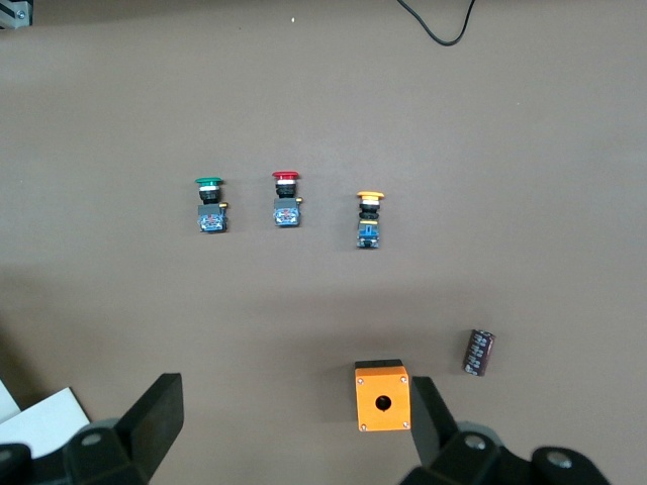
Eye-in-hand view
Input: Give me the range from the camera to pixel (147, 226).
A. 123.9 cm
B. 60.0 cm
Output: B.
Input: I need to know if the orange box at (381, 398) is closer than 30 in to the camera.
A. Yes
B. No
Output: A.
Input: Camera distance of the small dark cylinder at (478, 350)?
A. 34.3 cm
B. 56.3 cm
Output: B.
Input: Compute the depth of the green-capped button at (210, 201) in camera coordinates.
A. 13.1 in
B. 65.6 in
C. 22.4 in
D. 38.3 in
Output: C.
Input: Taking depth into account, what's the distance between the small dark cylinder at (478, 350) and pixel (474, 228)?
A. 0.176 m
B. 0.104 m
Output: A.
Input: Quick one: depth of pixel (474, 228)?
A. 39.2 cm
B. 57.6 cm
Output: B.
